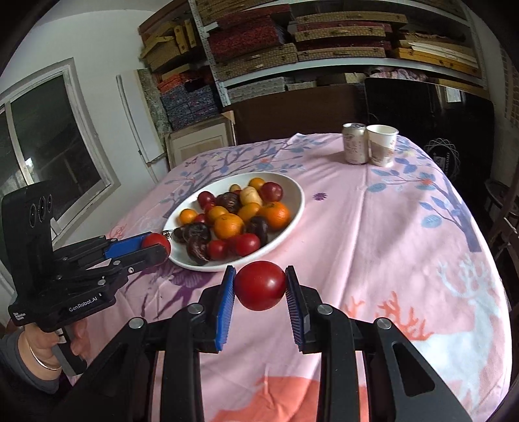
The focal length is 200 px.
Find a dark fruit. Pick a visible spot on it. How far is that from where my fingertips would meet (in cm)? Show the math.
Where the fingertips would meet: at (262, 276), depth ≈ 12.9 cm
Dark fruit: at (258, 226), depth ≈ 26.9 cm
Ahead = object depth - fingertip depth = 26.9 - 12.9 = 14.0 cm
Right of the fingertips ≈ -0.5 cm
Down from the fingertips ≈ -3.0 cm
Straight-line distance = sqrt(ahead^2 + right^2 + down^2) = sqrt(14.0^2 + (-0.5)^2 + (-3.0)^2) = 14.3 cm
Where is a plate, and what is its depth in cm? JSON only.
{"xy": [292, 200], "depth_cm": 33.1}
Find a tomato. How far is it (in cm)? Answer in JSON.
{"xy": [260, 286], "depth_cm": 10.6}
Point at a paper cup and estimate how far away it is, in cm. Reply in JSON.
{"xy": [381, 135], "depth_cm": 33.9}
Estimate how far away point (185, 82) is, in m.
1.253
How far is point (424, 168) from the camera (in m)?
0.317
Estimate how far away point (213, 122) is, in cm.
126.8
